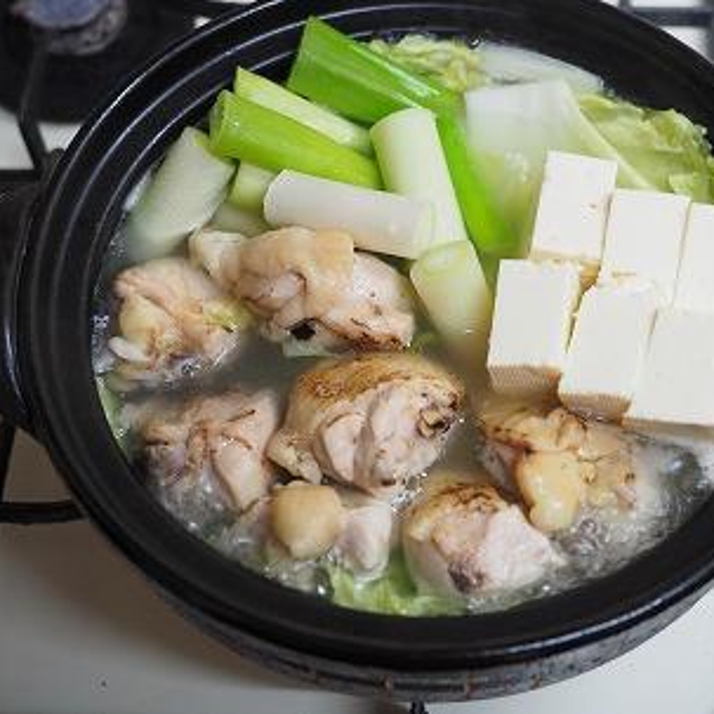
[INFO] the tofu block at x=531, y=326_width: 0.024 m
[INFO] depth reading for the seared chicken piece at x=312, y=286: 0.602 m
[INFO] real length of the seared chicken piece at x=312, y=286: 0.077 m
